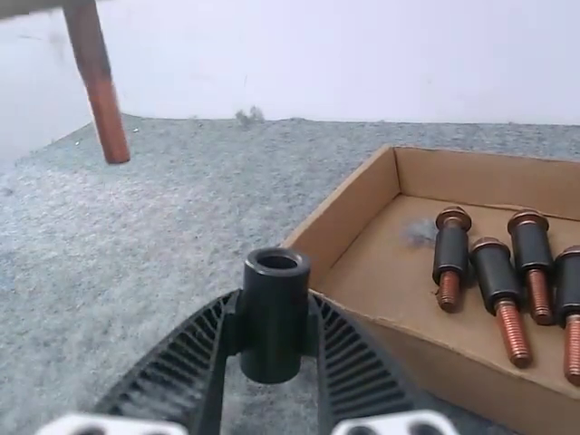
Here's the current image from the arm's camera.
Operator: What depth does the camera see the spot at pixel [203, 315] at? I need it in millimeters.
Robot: 110 mm
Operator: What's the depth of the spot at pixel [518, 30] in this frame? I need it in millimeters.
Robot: 346 mm
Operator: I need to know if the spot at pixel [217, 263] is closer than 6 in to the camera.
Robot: No
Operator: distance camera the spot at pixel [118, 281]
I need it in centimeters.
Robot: 30.6 cm
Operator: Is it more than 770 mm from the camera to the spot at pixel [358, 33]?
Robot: No
